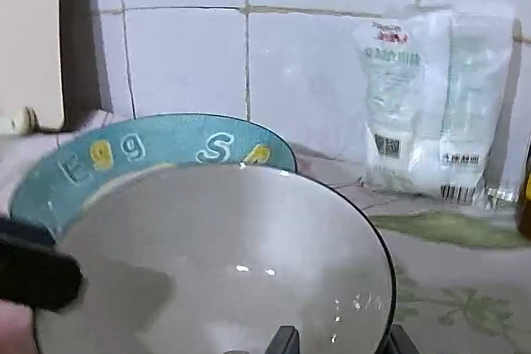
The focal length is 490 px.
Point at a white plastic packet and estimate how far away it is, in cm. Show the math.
Pixel: (434, 69)
Edge pixels: (366, 96), (499, 112)
Span in pixels = √((499 - 366)² + (112 - 96)²) = 134 px
Actual span ≈ 9.9 cm
Distance from the camera = focal length × actual span / span in pixels = 490 × 9.9 / 134 = 36.2 cm
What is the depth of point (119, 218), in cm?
16.4
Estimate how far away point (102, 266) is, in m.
0.16
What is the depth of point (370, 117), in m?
0.36
